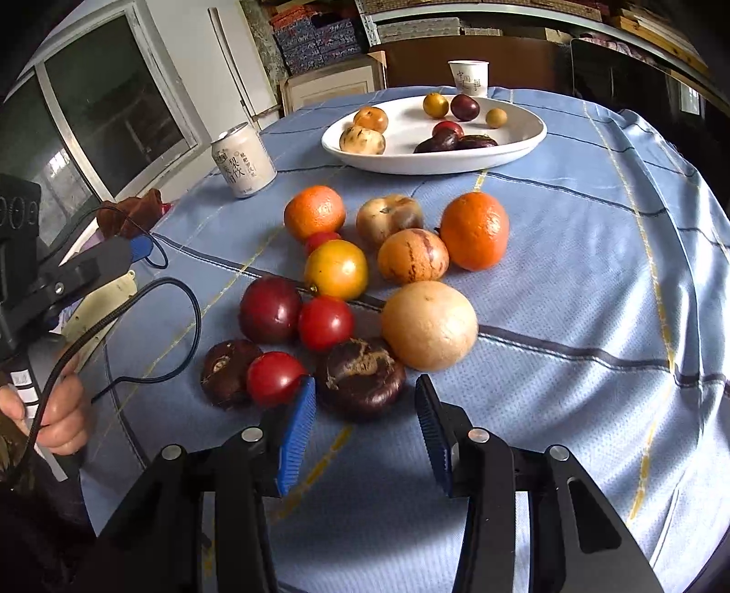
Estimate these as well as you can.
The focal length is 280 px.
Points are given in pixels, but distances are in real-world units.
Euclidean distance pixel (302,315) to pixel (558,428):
136 mm
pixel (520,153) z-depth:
192 mm
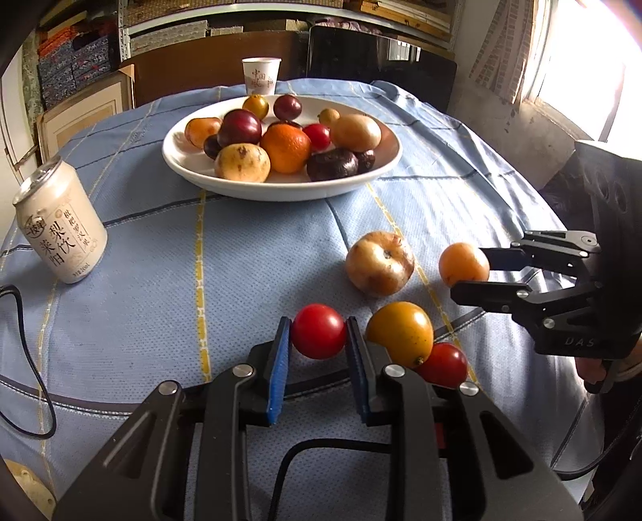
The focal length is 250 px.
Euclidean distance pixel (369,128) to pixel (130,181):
259 mm
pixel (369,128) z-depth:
193 mm
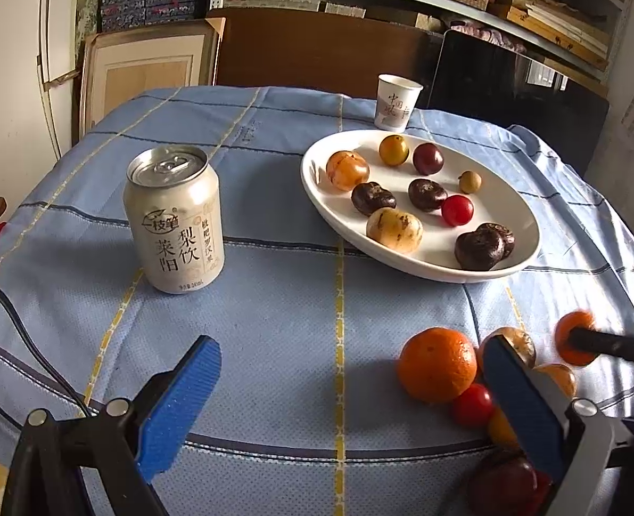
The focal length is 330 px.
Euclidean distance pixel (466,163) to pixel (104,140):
494 mm
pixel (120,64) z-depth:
1001 mm
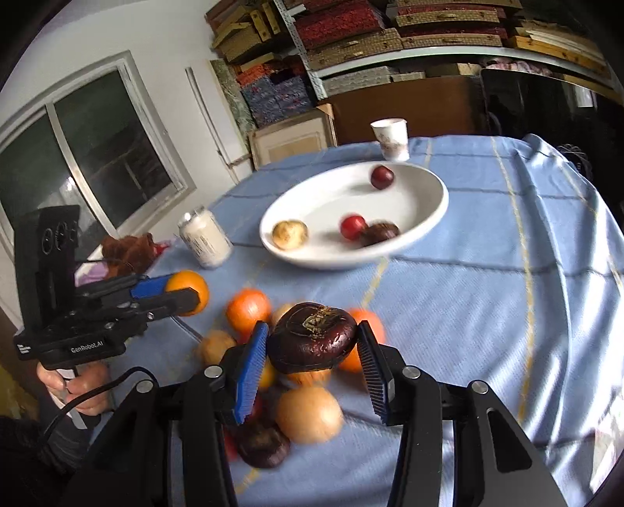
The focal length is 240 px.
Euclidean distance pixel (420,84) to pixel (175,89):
1439 mm
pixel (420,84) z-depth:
850 mm
